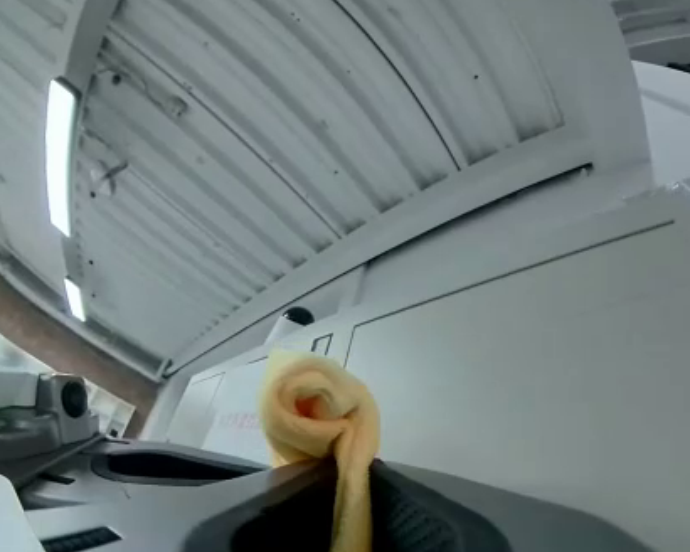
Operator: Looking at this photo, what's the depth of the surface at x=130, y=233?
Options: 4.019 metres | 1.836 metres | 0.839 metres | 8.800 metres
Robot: 1.836 metres
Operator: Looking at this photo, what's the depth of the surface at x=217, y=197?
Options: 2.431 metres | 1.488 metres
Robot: 1.488 metres
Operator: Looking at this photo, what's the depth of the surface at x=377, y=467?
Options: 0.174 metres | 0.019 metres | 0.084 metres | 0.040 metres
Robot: 0.084 metres
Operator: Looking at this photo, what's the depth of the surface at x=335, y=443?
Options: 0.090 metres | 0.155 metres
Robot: 0.090 metres
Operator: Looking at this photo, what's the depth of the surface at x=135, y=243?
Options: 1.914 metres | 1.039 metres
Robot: 1.914 metres
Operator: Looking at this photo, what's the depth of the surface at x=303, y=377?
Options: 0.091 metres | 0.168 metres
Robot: 0.091 metres
